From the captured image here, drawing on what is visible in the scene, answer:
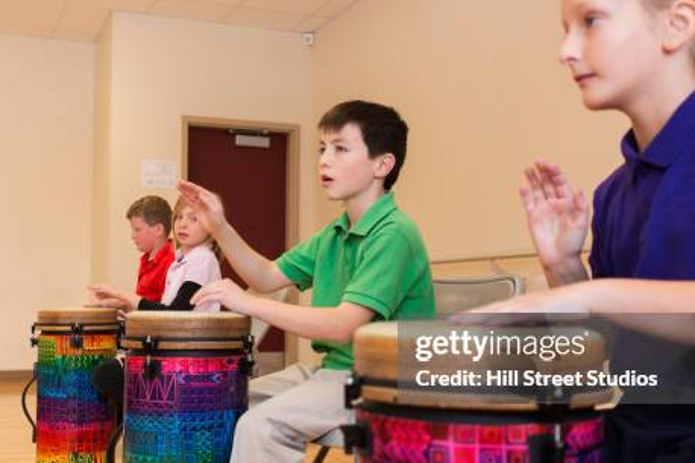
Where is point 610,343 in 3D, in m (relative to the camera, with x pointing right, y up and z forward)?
(0.34, -0.15, 1.15)

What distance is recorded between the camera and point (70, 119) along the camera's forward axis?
7068mm

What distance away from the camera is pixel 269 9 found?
6.27 m

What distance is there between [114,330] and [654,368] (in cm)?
212

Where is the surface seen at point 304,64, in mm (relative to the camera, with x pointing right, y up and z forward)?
(-338, 1301, 6893)

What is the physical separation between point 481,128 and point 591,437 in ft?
12.1

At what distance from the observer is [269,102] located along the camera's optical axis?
6745 millimetres

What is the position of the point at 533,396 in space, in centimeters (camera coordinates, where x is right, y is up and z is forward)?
(20, -18, 96)

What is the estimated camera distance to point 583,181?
3814mm

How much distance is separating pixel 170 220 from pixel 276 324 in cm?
197

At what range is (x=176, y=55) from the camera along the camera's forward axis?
255 inches

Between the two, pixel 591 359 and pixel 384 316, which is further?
pixel 384 316

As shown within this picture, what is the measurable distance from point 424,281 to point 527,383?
1.00 metres

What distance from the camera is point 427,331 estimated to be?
1.01 m

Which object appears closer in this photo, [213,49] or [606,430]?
[606,430]

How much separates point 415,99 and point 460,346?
434 cm

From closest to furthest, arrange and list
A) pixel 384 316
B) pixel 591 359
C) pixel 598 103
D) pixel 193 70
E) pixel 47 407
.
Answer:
pixel 591 359 < pixel 598 103 < pixel 384 316 < pixel 47 407 < pixel 193 70

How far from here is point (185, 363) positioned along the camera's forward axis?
1.92 meters

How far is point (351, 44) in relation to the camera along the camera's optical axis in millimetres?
6136

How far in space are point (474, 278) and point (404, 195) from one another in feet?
9.97

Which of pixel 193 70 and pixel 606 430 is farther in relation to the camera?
pixel 193 70

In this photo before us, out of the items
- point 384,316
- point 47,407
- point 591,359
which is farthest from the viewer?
point 47,407

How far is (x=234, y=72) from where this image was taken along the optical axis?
6.66 meters
